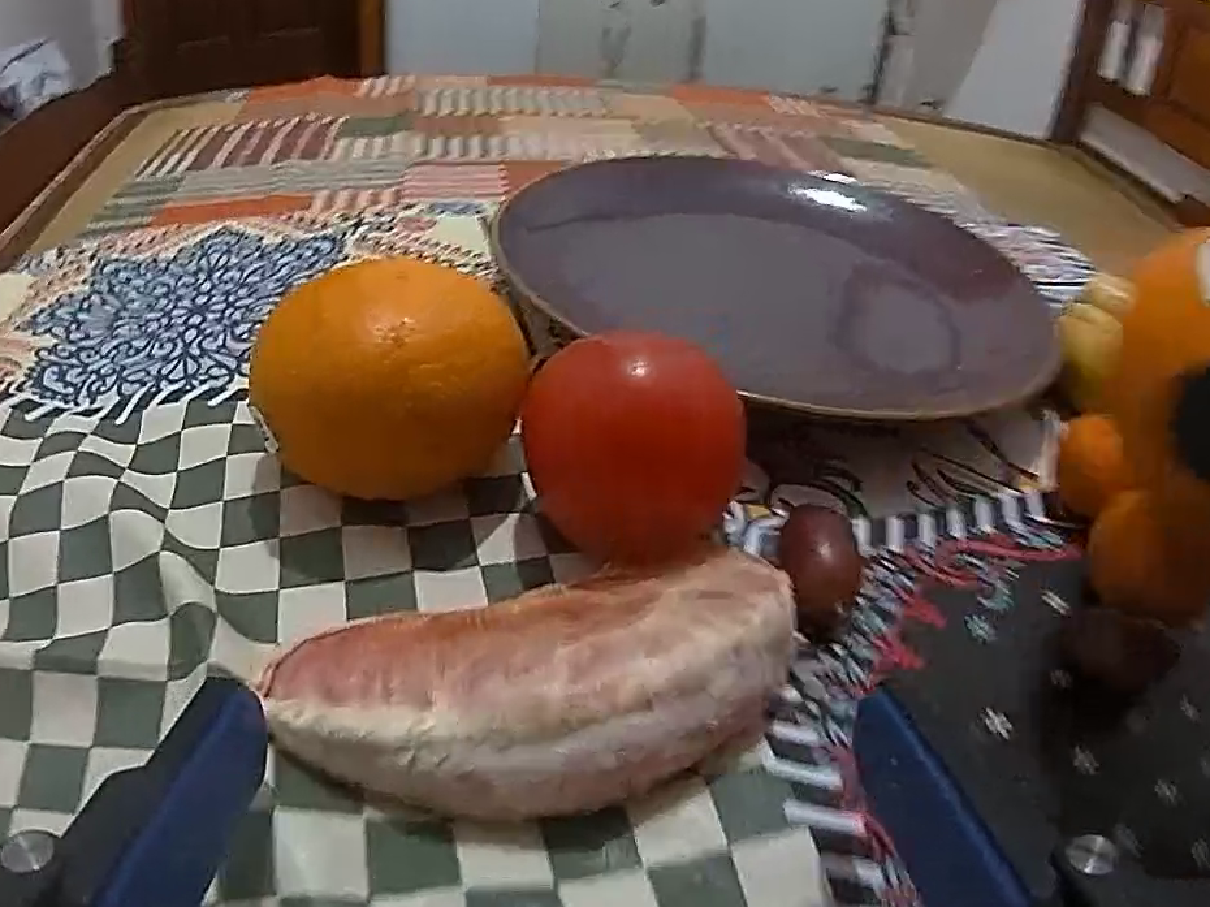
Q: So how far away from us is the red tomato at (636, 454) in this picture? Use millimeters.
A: Around 147 mm
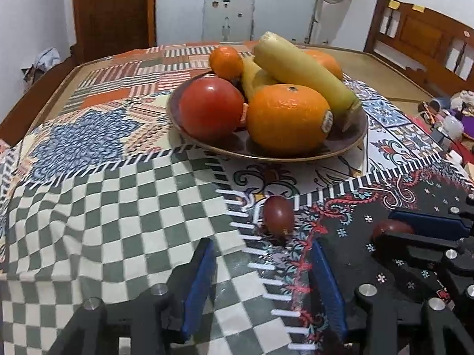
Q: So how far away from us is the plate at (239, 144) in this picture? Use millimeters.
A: Around 186 mm
